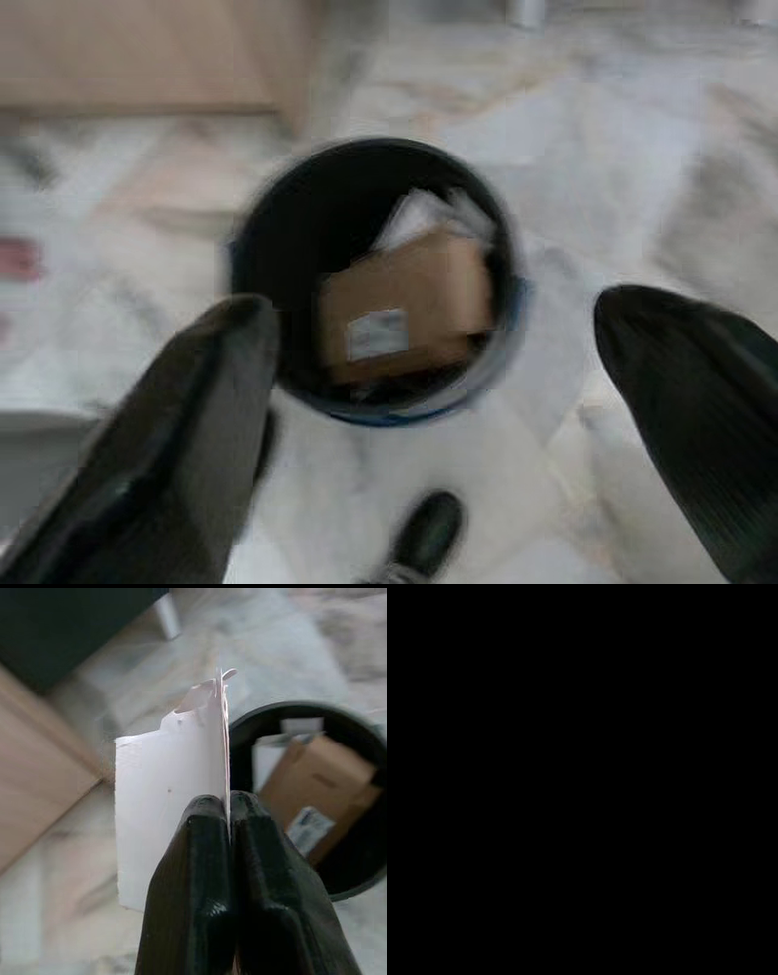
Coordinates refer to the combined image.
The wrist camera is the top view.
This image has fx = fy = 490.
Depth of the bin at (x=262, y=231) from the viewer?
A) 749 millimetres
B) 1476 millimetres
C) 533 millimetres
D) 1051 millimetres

C

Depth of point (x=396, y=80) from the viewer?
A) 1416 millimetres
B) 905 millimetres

B

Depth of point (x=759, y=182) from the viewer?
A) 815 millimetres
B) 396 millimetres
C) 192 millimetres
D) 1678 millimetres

A

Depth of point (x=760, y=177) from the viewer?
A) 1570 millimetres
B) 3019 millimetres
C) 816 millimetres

C

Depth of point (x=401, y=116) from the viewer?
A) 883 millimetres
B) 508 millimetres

A

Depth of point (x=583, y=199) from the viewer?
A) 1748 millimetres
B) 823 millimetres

B

